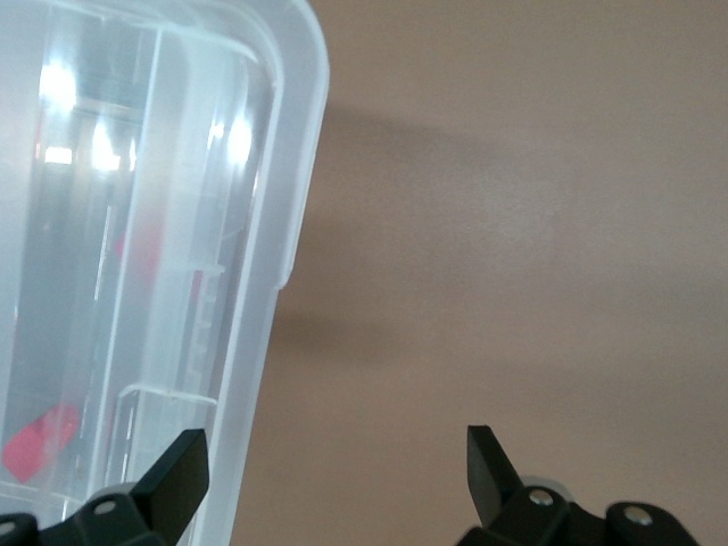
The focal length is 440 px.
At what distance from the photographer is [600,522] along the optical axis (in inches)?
3.99

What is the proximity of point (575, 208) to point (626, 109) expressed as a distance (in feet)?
0.266

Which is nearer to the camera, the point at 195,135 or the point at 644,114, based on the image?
the point at 195,135

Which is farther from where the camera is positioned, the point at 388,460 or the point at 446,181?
the point at 388,460

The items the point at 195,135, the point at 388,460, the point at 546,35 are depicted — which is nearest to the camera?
the point at 195,135

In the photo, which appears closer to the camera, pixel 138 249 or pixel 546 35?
pixel 138 249

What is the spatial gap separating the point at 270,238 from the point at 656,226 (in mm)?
307

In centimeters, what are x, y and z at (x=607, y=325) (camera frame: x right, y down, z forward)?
(19.1, 4.1, 34.7)

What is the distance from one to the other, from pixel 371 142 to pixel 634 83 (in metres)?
0.200

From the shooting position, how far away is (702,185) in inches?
13.11

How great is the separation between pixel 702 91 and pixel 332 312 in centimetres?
32.3

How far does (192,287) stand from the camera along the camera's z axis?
28.0 centimetres

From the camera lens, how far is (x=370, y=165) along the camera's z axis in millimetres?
335

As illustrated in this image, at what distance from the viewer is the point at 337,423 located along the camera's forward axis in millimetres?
362

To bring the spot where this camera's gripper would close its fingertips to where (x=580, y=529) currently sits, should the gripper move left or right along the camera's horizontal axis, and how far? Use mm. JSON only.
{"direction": "right", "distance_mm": 60}

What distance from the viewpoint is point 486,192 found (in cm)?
33.5

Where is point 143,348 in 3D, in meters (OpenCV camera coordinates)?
(-0.149, 0.049, 0.292)

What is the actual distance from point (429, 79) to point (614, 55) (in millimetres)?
137

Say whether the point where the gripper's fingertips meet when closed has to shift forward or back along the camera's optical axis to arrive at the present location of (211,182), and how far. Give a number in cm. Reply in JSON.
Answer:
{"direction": "forward", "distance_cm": 10.9}

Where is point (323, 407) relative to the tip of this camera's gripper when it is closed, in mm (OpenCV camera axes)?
(-25, 49, 197)

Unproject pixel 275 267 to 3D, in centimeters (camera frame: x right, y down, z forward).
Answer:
(-3.9, -0.3, 18.8)

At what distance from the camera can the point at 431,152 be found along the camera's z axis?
0.332 metres

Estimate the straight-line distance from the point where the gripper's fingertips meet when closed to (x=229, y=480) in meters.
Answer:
0.081

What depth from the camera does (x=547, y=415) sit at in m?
0.357

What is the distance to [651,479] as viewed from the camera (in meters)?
0.363

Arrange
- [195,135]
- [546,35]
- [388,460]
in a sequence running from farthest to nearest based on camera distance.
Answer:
[388,460] > [546,35] > [195,135]

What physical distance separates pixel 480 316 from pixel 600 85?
0.194 metres
